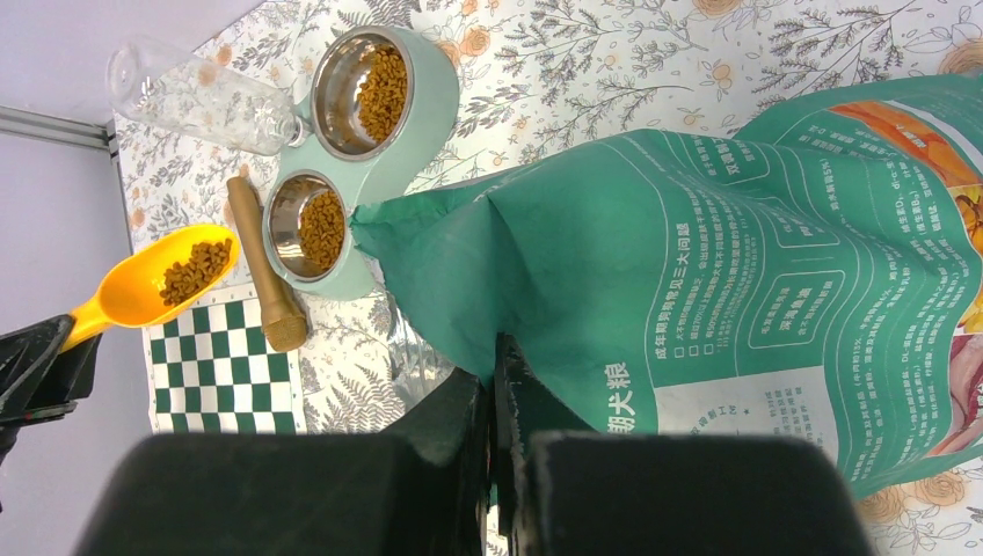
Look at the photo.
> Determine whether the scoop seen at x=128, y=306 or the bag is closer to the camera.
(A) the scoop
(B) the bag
B
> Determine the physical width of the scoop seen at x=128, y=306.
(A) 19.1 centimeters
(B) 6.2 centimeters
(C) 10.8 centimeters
B
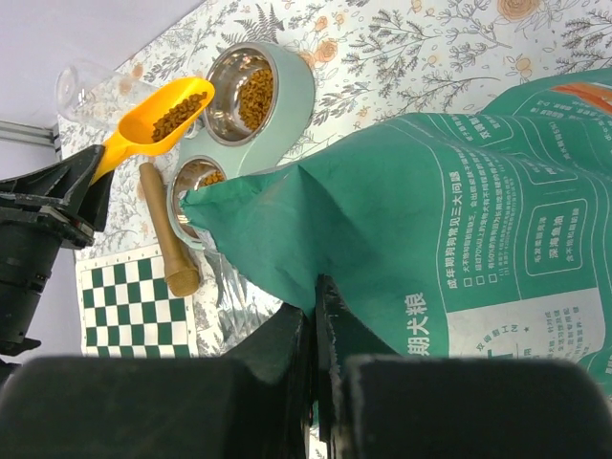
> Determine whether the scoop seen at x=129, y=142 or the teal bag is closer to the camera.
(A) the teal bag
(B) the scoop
A
